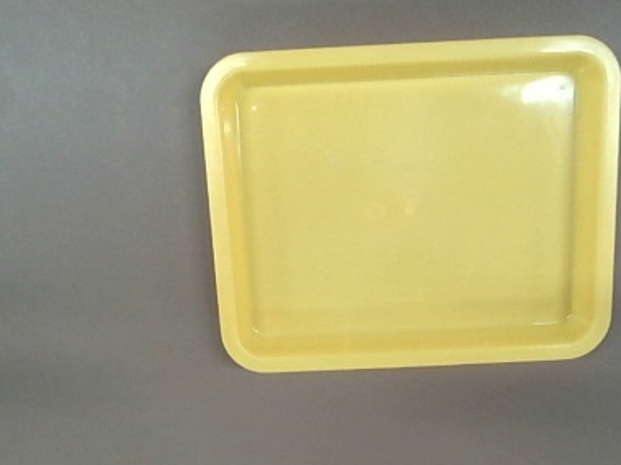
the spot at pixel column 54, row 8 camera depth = 54.1 centimeters
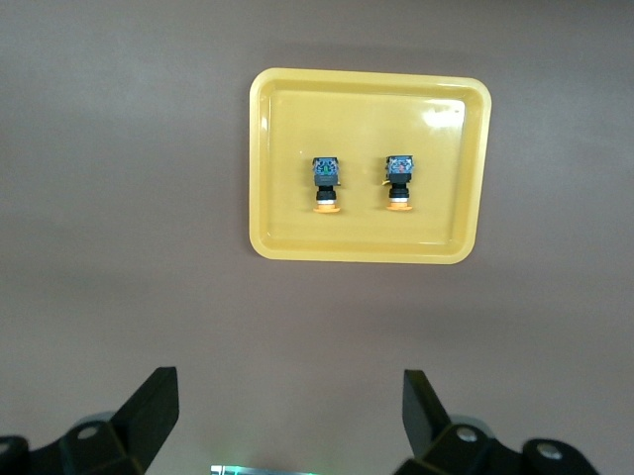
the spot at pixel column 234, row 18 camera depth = 51.8 centimeters
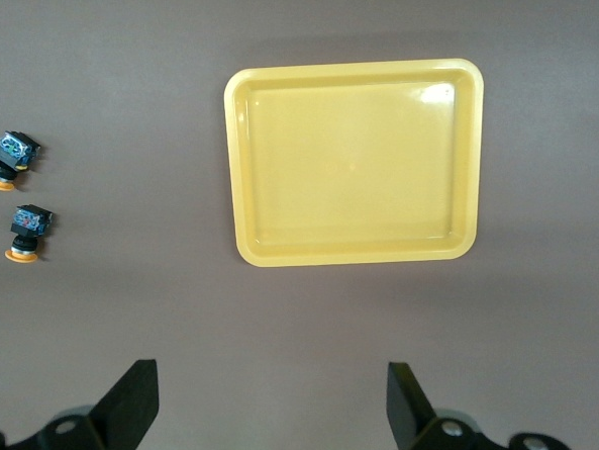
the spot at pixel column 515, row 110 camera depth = 52.4 centimeters
